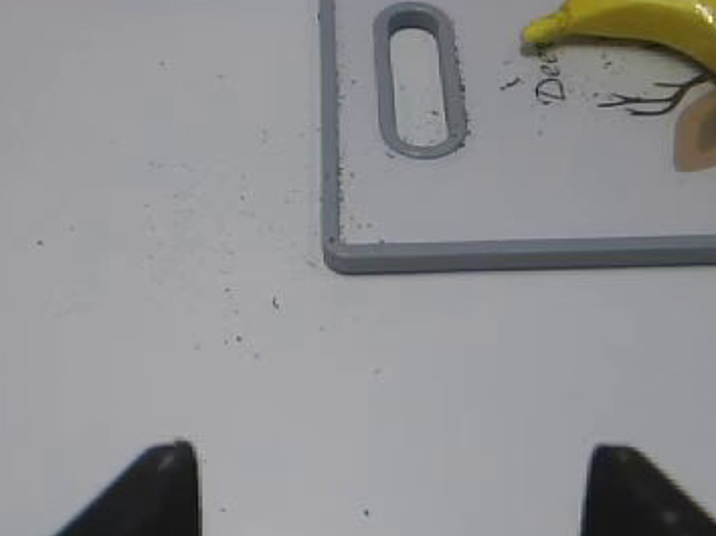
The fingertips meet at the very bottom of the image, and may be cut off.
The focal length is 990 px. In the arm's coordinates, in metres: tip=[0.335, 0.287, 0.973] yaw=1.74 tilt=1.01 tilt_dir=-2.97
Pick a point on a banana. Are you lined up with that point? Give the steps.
Banana: pixel (694, 13)
Going straight down, the gripper lands: below the image
Offset right in the image ~ 0.143 m
Offset up in the image ~ 0.325 m
Image right, in the arm's axes = (cos(yaw), sin(yaw)) = (cos(1.74), sin(1.74)) = (-0.168, 0.986)
Image up, in the arm's axes = (-sin(yaw), cos(yaw)) = (-0.986, -0.168)
Move = offset right * image right + offset up * image up = 0.143 * (-0.168, 0.986) + 0.325 * (-0.986, -0.168) = (-0.344, 0.086) m
Goal = tip + move = (0.335, 0.287) + (-0.344, 0.086) = (-0.009, 0.373) m
Distance to move = sqrt((-0.344)**2 + 0.086**2) = 0.355 m
Lined up (within 0.02 m)? 0.355 >= 0.02, so no
